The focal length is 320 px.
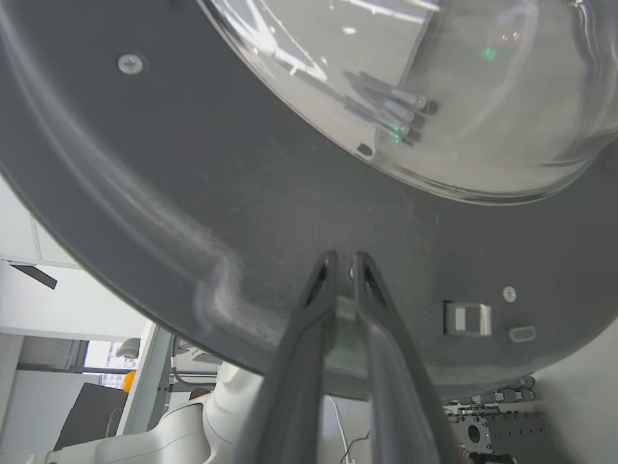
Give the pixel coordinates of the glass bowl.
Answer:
(470,97)

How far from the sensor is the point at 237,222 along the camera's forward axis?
0.356ft

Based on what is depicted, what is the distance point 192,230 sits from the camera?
0.107 meters

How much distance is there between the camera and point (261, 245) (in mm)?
110

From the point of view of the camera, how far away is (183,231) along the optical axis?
10.7cm

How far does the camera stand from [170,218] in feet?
0.350

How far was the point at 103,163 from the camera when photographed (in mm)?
107

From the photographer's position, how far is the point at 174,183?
0.107 meters

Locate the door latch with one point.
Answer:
[467,318]
